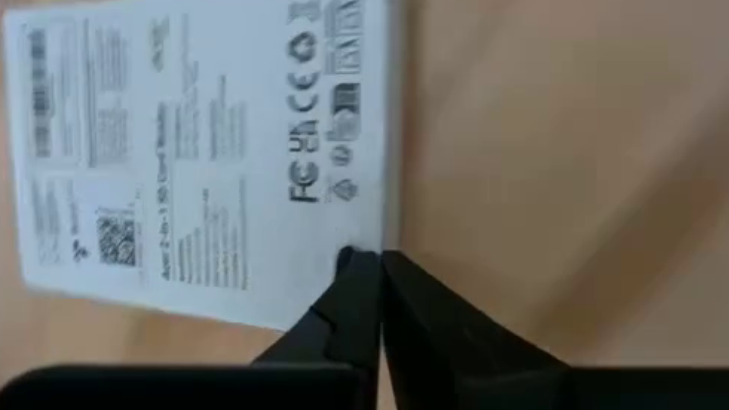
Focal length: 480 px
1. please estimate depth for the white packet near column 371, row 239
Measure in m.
approx. 0.116 meters
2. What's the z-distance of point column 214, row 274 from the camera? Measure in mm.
approx. 131 millimeters
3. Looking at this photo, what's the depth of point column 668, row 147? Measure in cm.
approx. 10.1 centimeters
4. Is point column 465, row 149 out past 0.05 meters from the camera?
yes
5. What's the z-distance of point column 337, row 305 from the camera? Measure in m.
approx. 0.078 meters
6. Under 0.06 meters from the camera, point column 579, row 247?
no
